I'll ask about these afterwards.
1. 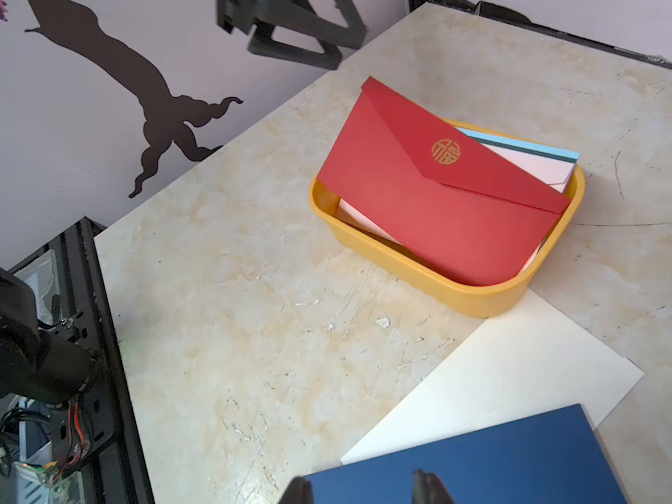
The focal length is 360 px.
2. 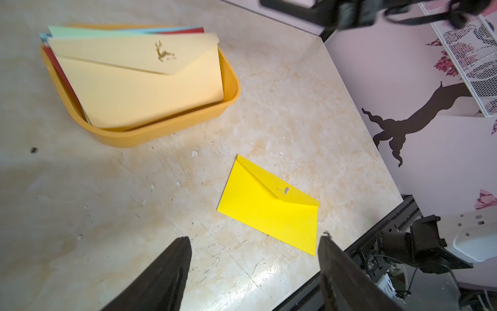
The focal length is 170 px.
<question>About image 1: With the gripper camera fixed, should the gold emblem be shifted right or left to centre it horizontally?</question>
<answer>Left</answer>
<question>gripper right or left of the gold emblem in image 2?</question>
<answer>Right</answer>
